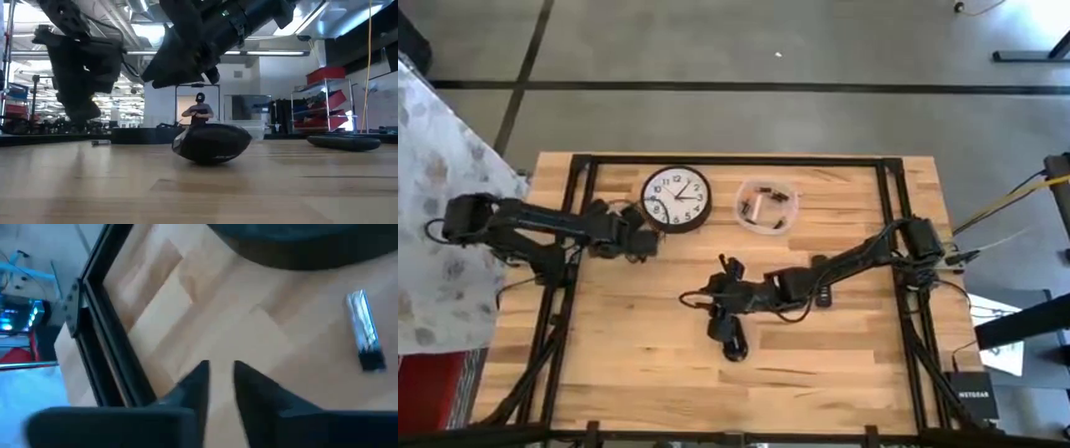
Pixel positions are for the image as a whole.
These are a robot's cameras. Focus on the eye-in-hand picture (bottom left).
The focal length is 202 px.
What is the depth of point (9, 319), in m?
2.011
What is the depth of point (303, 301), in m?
0.129
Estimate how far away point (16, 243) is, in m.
2.917
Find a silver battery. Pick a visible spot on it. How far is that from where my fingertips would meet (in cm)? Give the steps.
Where the fingertips would meet: pixel (219, 372), depth ~ 11.0 cm
Silver battery: pixel (364, 339), depth ~ 10.9 cm
Forward = object depth - fingertip depth = 10.9 - 11.0 = -0.1 cm
Right of the fingertips ~ 7.9 cm
Down from the fingertips ~ -1.8 cm
Total distance = sqrt(forward**2 + right**2 + down**2) = sqrt((-0.1)**2 + 7.9**2 + (-1.8)**2) = 8.1 cm
